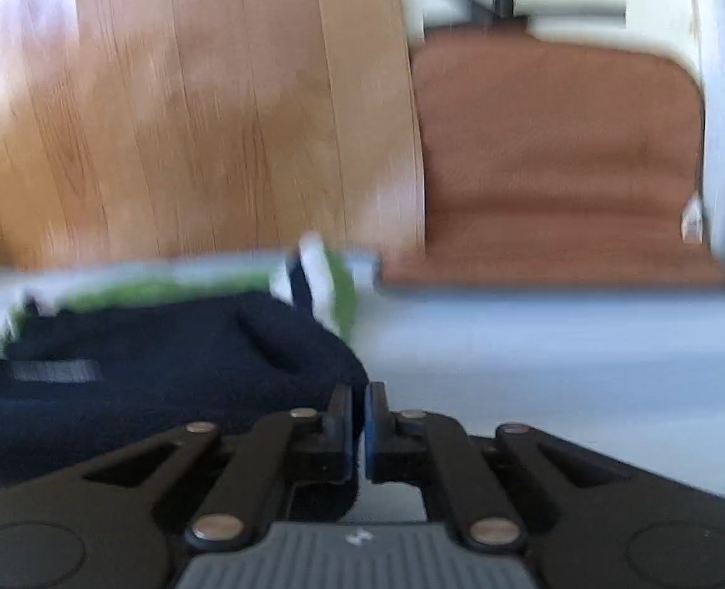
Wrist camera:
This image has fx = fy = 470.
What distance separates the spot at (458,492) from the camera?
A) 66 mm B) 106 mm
A)
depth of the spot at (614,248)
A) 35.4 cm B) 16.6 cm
A)
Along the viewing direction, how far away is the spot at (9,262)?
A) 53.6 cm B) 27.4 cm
A)
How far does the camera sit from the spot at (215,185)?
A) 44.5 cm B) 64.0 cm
A)
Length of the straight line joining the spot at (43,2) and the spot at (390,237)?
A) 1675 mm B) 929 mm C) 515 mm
C)
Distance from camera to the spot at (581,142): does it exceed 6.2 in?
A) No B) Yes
B)
